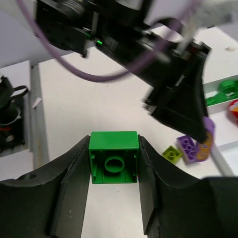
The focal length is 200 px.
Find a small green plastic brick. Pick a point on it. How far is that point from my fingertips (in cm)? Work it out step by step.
Where the fingertips would meet: at (115, 141), depth ≈ 14.9 cm
Small green plastic brick: at (114, 143), depth ≈ 12.7 cm
Forward = object depth - fingertip depth = 12.7 - 14.9 = -2.2 cm
Right of the fingertips ≈ 0.0 cm
Down from the fingertips ≈ -0.1 cm
Straight-line distance = √(forward² + right² + down²) = √((-2.2)² + 0.0² + (-0.1)²) = 2.2 cm
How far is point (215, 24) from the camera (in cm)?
20.5
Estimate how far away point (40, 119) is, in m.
0.59
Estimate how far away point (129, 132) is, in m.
0.14
